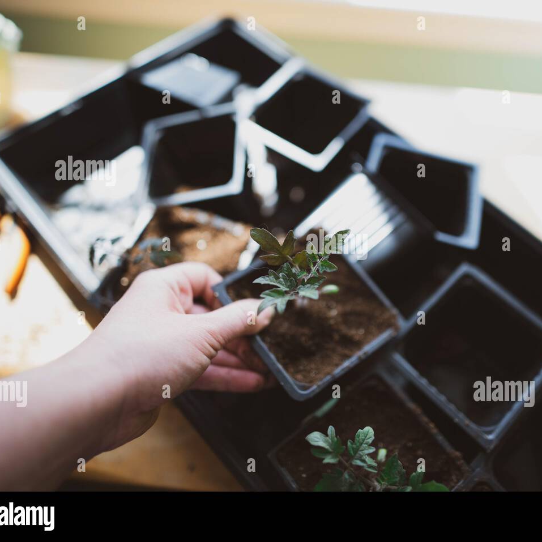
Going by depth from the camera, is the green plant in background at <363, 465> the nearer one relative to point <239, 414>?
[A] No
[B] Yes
B
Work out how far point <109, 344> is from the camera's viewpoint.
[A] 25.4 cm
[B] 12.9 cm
A
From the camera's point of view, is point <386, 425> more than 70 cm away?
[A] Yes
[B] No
B
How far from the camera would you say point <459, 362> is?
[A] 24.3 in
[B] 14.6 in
B
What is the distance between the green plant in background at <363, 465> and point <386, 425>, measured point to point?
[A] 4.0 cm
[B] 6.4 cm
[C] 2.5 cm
B
